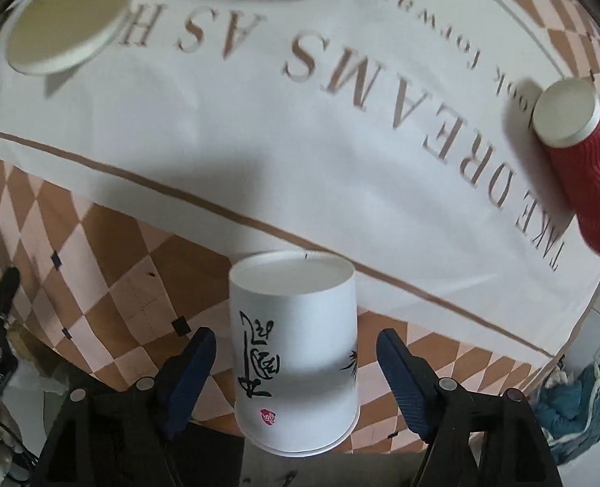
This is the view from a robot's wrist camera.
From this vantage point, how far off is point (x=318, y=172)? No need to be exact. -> Close to 5 in.
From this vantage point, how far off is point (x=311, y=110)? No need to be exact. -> Close to 4 in.
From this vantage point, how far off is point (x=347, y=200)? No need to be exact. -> Close to 5 in.
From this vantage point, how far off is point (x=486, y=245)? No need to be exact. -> Close to 5 in.
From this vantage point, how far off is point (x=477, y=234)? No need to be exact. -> Close to 5 in.
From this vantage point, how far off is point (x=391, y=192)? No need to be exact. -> Close to 5 in.
